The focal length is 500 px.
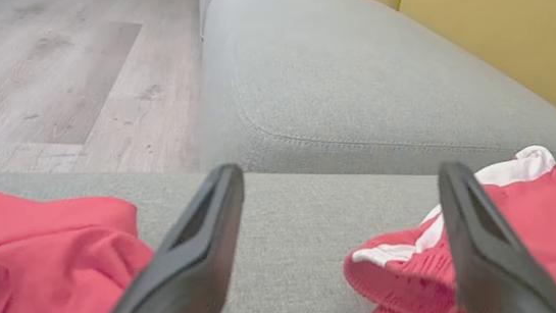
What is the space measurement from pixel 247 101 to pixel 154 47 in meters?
1.405

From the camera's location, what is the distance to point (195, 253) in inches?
3.19

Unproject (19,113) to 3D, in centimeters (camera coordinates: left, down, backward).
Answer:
(64.0, -10.9, -131.3)

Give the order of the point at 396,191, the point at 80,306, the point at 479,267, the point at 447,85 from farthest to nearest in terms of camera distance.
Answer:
the point at 447,85 > the point at 396,191 > the point at 80,306 > the point at 479,267

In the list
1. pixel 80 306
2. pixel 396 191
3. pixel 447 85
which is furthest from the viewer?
pixel 447 85

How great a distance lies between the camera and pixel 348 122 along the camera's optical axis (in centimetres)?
60.6

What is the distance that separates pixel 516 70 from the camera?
958 mm

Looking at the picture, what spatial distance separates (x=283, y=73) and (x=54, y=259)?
52.7 cm

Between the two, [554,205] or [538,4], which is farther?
[538,4]

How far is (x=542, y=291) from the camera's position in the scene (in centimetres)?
7.0

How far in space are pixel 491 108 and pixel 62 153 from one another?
913 mm

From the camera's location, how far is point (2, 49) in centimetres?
173.2

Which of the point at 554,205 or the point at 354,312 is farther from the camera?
the point at 554,205

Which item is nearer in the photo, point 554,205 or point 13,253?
point 13,253

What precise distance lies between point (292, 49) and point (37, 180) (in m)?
0.511

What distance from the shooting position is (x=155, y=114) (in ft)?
4.567

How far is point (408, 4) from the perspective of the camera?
1.517m

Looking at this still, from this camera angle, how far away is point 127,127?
1304 mm

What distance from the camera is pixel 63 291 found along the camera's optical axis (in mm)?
210

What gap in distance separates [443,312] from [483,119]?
51.0cm

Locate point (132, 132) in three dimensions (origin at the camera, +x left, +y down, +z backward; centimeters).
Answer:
(35.8, -6.2, -128.5)

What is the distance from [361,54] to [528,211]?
1.690 feet

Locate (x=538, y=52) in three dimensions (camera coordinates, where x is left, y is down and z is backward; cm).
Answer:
(-50.1, -20.1, -90.1)
